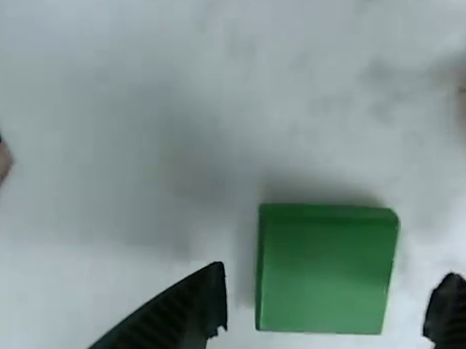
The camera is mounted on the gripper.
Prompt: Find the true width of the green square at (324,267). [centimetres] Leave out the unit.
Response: 3.5

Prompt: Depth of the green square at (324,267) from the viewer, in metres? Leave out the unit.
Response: 0.118

